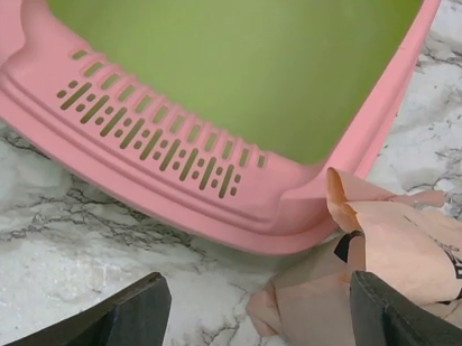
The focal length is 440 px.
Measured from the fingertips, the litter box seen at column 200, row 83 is 281 millimeters away.
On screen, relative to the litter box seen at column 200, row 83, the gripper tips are lower.
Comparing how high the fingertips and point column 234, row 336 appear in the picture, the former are higher.
